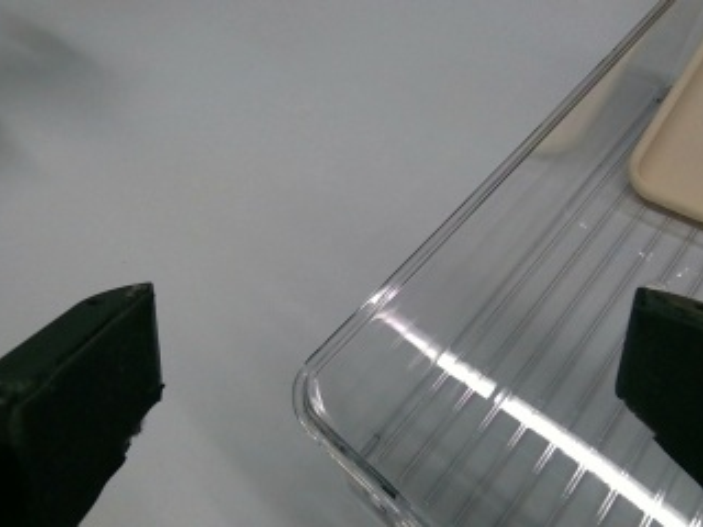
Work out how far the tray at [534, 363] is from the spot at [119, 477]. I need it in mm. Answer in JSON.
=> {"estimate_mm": 153}
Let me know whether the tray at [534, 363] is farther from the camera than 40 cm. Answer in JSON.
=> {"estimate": false}
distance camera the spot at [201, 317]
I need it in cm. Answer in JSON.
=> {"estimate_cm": 19.9}
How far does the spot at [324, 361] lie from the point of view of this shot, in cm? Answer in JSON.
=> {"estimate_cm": 18.1}
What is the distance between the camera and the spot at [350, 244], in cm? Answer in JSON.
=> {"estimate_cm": 21.2}
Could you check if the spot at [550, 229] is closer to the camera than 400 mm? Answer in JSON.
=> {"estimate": true}
